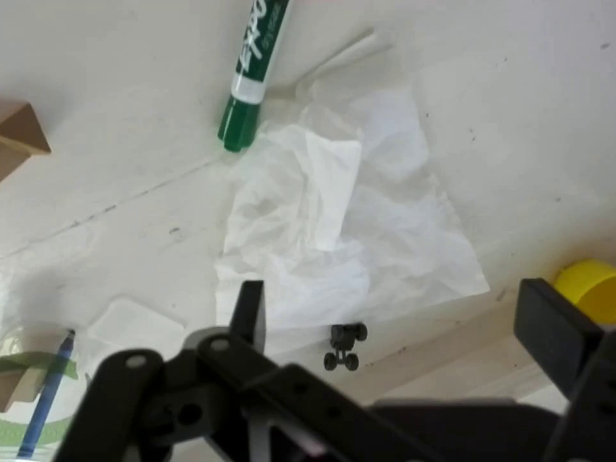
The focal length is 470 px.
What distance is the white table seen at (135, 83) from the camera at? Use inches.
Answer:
Its depth is about 9.1 in.
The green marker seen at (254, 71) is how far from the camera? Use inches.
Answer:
Roughly 8.9 in from the viewpoint.
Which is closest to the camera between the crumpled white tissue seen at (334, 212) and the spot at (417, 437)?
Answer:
That would be the spot at (417, 437).
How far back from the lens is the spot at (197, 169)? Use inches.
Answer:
Estimated at 10.3 in.
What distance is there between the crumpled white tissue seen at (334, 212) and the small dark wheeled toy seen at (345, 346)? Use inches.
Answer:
That's roughly 4.6 in.
